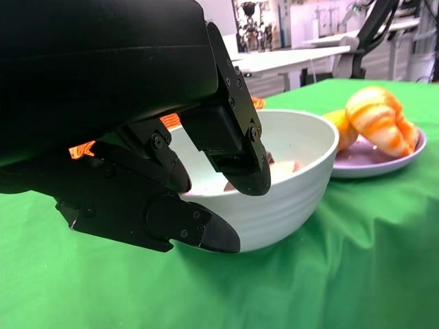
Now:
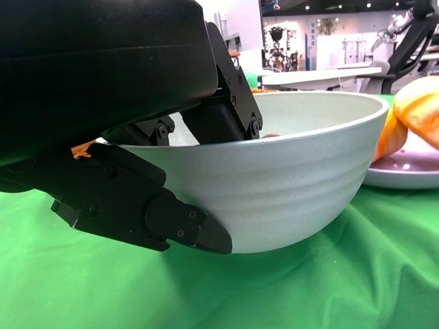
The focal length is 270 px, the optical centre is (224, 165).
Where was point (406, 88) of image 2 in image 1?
[355, 96]
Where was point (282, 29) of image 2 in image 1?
[254, 4]
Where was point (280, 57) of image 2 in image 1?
[254, 32]
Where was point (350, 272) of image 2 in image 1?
[312, 245]
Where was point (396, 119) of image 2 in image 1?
[348, 122]
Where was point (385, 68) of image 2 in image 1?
[354, 45]
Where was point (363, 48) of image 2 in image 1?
[336, 16]
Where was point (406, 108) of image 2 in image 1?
[353, 115]
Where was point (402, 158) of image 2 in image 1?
[355, 149]
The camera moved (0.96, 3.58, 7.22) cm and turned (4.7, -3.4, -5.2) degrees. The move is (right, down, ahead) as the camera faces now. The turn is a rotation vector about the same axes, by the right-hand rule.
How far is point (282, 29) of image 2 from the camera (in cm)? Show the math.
In image 1: (254, 4)
Lens distortion: small
Corrected for the turn = (254, 4) rotated by (-4.7, 3.4, 5.2) degrees = (282, 35)
Disparity in y = 35 − 29 = 6 px, too small to triangulate
Depth by eye ≈ 512.3 cm
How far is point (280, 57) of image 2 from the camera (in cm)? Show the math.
In image 1: (254, 32)
Lens distortion: small
Corrected for the turn = (254, 32) rotated by (-4.7, 3.4, 5.2) degrees = (280, 61)
Disparity in y = 61 − 57 = 4 px, too small to triangulate
Depth by eye ≈ 528.3 cm
